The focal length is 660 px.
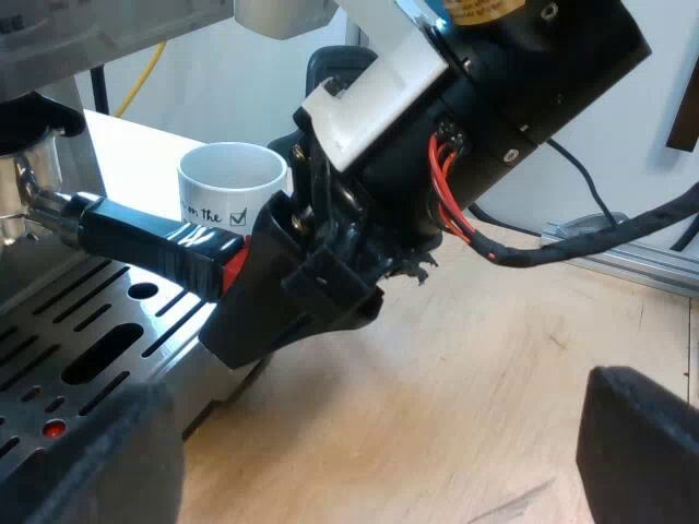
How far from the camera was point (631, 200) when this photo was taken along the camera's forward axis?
1.363 m

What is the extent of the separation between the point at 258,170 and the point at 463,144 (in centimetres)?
33.7

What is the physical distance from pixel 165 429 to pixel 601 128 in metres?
1.346

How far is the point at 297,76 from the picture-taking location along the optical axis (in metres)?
1.388

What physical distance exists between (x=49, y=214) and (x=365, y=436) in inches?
8.75

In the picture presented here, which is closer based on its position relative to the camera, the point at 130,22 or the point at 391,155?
the point at 391,155

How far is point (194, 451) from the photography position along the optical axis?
39.3 cm

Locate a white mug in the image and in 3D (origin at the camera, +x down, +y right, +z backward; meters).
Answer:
(229, 180), at (-0.079, -0.104, -0.536)

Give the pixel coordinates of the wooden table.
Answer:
(490,361)

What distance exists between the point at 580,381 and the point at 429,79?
1.067ft

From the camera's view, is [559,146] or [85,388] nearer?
[85,388]

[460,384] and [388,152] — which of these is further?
[460,384]

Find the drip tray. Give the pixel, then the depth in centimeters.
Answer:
(66,349), 37.4 centimeters

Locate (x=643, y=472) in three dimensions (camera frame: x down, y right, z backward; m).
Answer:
(0.028, 0.041, -0.096)

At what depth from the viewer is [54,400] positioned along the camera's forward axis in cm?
34.3

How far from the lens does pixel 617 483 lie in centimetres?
10.5

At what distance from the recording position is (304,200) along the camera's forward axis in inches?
9.43

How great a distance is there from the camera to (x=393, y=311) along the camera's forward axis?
52.1 centimetres

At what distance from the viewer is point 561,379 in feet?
1.556

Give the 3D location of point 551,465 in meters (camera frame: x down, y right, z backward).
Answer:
(0.115, 0.118, -0.409)

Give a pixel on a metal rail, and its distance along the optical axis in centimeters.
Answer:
[635,257], 58.3 centimeters
